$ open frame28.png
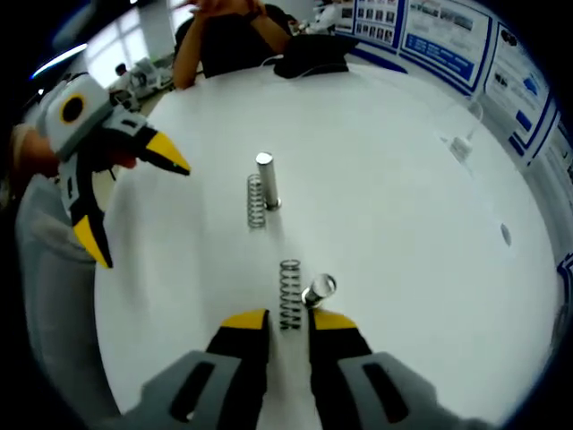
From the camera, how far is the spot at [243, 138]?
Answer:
roughly 22.7 cm
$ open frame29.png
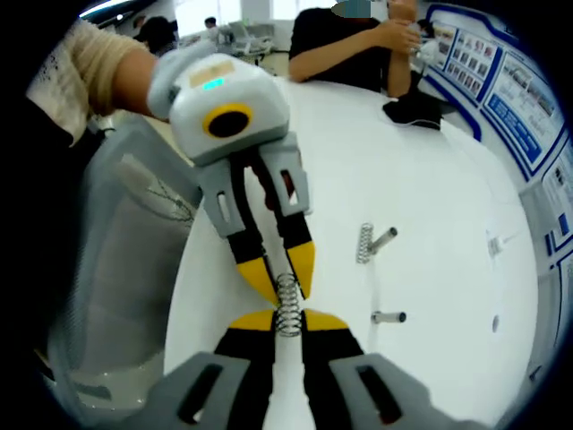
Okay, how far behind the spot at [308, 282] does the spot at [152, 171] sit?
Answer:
roughly 6.6 cm
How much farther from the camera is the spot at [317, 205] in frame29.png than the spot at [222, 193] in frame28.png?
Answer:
7.8 cm
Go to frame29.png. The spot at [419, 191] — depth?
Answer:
roughly 28.3 cm
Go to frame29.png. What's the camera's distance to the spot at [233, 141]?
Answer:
roughly 11.2 cm
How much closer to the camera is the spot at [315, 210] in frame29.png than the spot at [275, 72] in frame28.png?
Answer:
11.0 cm
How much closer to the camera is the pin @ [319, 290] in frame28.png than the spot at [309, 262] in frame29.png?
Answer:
5.3 cm
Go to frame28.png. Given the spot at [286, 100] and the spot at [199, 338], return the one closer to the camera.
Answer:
the spot at [199, 338]
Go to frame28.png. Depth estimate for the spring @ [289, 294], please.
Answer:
roughly 13.4 cm
